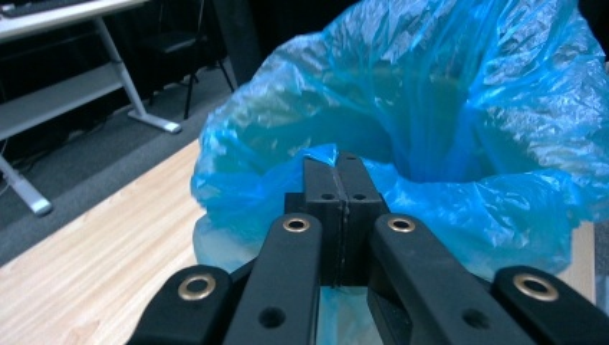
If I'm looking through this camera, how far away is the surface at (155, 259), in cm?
Depth: 38.5 centimetres.
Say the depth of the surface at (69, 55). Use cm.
Somewhere near 176.5 centimetres.
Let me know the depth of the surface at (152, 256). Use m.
Approximately 0.389 metres.
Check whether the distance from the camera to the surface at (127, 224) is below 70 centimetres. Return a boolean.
True
